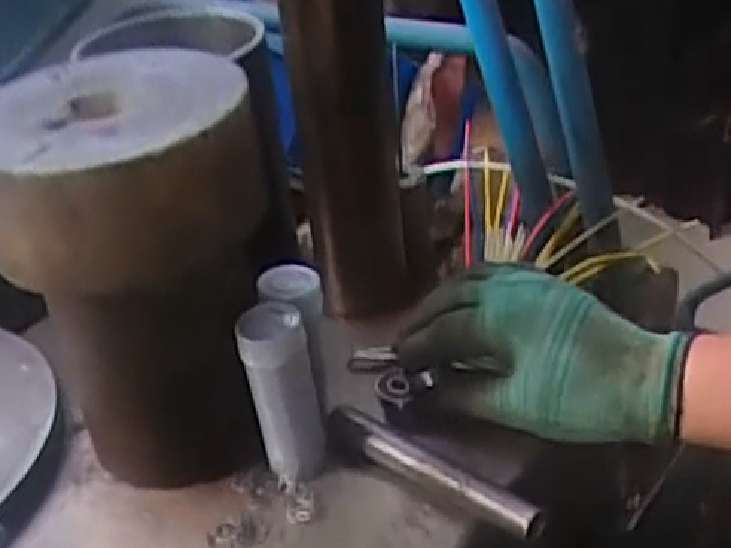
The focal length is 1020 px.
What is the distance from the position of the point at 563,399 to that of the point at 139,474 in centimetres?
25.0

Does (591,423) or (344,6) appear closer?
(591,423)

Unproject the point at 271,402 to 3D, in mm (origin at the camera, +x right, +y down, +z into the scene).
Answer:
(-51, 70, 551)

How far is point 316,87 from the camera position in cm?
64.1

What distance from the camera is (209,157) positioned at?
1.609 feet

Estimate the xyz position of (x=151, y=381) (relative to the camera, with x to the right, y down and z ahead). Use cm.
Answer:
(-11.5, 5.8, 54.2)

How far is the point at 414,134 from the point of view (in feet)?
3.27

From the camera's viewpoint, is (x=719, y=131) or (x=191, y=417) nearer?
(x=191, y=417)

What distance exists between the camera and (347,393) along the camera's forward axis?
0.62 m

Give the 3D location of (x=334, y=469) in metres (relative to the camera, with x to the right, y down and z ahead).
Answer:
(-0.018, 0.112, 0.584)

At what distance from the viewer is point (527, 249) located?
2.742 ft

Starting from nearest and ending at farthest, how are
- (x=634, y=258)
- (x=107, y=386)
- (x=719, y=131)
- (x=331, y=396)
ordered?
(x=107, y=386)
(x=331, y=396)
(x=634, y=258)
(x=719, y=131)

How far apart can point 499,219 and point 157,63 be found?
0.48 meters

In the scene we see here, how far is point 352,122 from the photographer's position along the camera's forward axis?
687 millimetres

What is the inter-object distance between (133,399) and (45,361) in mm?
150

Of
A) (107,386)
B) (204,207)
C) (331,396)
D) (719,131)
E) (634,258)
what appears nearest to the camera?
(204,207)

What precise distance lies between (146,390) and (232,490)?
8.2cm

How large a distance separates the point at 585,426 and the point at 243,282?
19.8 centimetres

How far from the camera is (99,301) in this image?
19.67 inches

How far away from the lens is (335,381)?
624 mm

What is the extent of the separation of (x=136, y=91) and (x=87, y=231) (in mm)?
99

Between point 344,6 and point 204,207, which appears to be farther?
point 344,6

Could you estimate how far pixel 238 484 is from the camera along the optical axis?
0.58 meters
